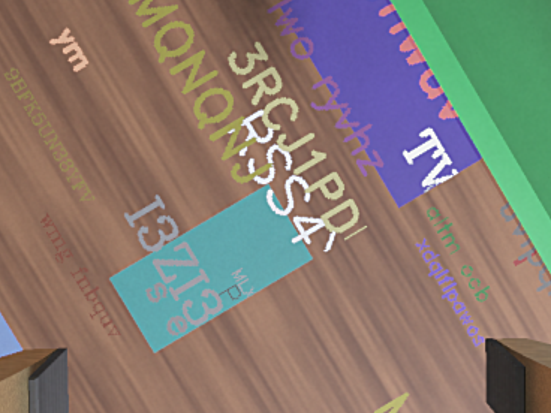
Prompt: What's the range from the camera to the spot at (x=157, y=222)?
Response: Somewhere near 24.1 centimetres.

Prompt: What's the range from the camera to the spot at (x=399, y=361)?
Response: Somewhere near 24.6 centimetres.

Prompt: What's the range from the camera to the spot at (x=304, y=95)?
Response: Somewhere near 23.8 centimetres.

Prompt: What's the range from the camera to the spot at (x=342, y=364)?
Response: Somewhere near 24.6 centimetres.

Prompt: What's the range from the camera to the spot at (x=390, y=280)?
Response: Somewhere near 24.4 centimetres.

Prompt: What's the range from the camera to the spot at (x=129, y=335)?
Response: Somewhere near 24.5 centimetres.

